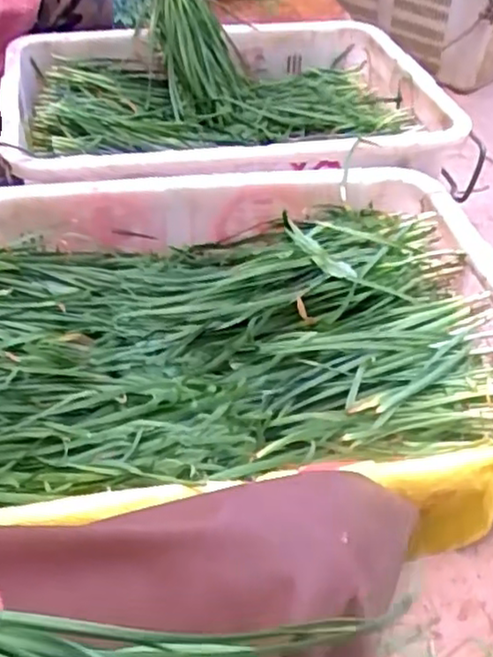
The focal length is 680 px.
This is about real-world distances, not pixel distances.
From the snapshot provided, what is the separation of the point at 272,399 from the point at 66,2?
0.848 meters

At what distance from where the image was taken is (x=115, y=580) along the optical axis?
434 millimetres

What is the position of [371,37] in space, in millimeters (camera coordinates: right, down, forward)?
(229, -533, 1231)

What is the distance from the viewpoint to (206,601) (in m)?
0.421

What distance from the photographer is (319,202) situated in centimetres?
88.6

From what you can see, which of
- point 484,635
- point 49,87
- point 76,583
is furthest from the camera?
point 49,87

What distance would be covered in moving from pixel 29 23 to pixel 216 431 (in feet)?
2.833

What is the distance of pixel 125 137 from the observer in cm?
98.0

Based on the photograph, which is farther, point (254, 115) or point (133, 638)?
point (254, 115)

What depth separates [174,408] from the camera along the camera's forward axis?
2.149 feet

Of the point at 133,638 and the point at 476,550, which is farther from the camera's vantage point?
the point at 476,550

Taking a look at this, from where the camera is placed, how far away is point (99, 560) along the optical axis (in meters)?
0.439

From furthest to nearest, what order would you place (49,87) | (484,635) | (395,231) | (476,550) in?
(49,87) > (395,231) > (476,550) > (484,635)

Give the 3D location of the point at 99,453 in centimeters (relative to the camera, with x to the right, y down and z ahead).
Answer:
(-13.1, 11.1, 60.3)

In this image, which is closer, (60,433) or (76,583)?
(76,583)

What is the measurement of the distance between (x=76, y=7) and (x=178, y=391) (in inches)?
32.50

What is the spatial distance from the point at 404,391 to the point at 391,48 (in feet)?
2.676

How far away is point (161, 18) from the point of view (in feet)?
3.732

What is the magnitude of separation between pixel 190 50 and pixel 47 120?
0.951 ft

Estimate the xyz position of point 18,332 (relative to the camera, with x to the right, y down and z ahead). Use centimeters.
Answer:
(-23.6, 0.4, 70.2)

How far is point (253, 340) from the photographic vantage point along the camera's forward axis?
748 mm

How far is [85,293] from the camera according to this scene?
788 mm

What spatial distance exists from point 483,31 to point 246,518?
169.8 centimetres
